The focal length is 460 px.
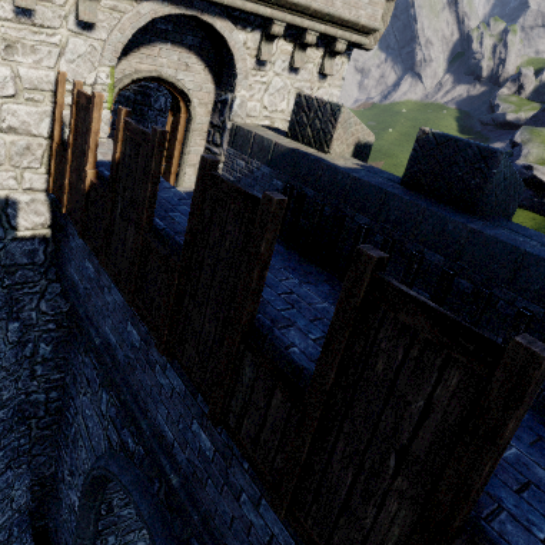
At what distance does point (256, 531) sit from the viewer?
14.6ft

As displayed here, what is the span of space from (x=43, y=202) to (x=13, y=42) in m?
2.93

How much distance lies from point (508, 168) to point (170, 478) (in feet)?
20.1

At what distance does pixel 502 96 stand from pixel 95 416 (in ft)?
271

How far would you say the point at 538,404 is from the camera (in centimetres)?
611

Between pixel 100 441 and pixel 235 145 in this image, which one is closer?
pixel 100 441

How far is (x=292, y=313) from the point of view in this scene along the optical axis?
173 inches

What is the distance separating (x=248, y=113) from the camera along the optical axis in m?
10.3

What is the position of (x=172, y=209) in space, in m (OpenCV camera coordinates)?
(-1.38, -0.87, 6.01)

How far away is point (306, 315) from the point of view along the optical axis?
4441 millimetres

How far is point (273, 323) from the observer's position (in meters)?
4.15

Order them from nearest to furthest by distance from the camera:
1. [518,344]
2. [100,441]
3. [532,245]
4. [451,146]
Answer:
1. [518,344]
2. [532,245]
3. [451,146]
4. [100,441]

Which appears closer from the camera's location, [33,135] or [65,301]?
[33,135]

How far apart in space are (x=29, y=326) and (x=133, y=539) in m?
5.78

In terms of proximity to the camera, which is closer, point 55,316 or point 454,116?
point 55,316

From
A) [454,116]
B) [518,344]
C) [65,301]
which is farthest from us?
[454,116]

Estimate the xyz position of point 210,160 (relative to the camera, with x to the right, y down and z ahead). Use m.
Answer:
(-0.57, -1.01, 3.97)

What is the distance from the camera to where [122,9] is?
7.47 meters

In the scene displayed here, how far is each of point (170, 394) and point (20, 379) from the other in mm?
6328

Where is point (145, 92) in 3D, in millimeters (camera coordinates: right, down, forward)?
(-4868, -6845, 16197)

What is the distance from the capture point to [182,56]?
9334 mm

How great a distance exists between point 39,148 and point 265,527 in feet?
23.1

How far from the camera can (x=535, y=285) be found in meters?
5.92
